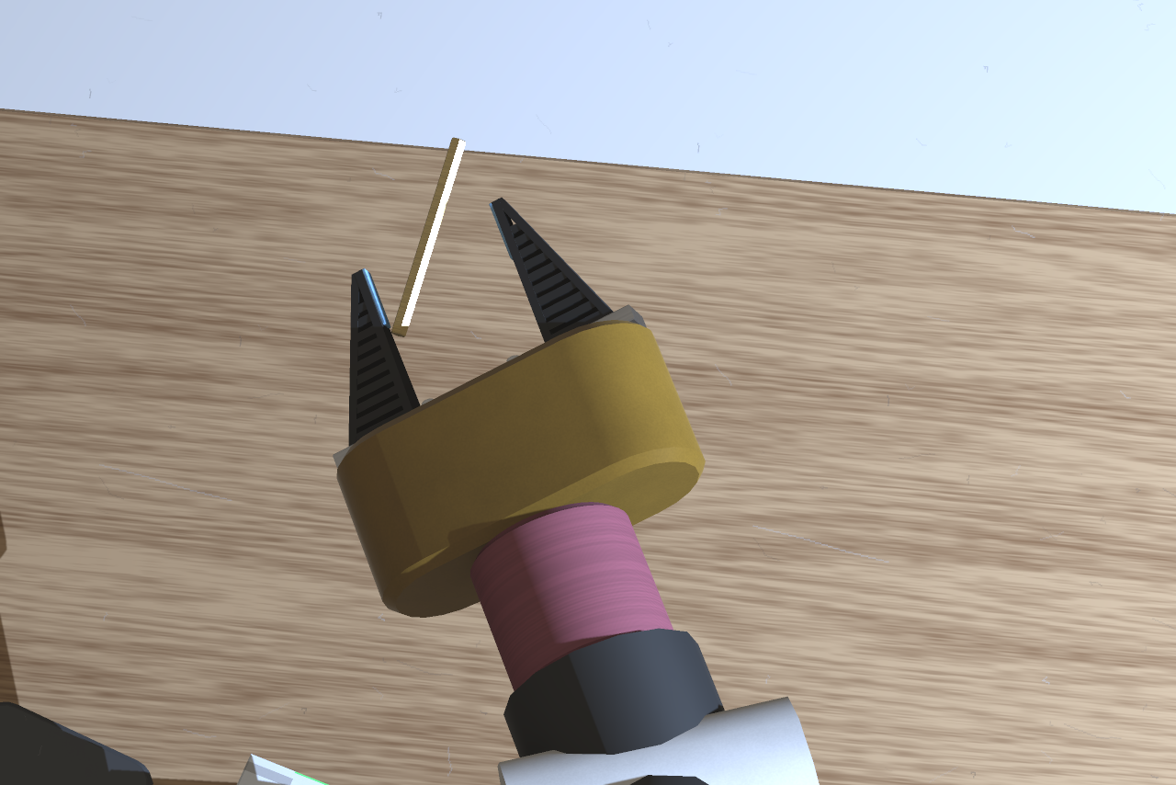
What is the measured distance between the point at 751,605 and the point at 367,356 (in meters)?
0.198

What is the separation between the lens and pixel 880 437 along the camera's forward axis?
1750mm

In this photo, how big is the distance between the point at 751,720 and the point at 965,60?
3.645 feet

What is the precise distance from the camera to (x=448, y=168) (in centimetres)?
163.2

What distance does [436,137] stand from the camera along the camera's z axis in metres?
2.560

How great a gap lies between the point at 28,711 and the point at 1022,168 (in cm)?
98.8

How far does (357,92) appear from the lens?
2.570m

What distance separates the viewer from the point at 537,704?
5.015ft

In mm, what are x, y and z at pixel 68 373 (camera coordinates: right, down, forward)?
(-201, -7, 1763)

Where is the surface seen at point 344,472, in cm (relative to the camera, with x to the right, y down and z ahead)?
(-8.5, 2.8, 159.4)

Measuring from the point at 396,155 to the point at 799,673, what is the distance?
10.41 inches

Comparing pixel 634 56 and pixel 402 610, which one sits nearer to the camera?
pixel 402 610

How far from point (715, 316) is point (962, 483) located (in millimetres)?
117

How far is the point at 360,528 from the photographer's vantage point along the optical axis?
1.587 meters

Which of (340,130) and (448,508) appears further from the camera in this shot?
(340,130)

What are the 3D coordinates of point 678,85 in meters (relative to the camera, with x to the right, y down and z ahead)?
(0.051, -0.173, 2.570)

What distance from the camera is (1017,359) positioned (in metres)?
1.761

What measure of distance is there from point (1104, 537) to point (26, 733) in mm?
414

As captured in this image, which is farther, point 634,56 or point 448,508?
point 634,56

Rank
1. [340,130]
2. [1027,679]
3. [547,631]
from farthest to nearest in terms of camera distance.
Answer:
[340,130] → [1027,679] → [547,631]

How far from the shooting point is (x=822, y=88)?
2.568 meters

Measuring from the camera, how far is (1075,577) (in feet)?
5.673

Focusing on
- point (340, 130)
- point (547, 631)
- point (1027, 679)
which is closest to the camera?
point (547, 631)
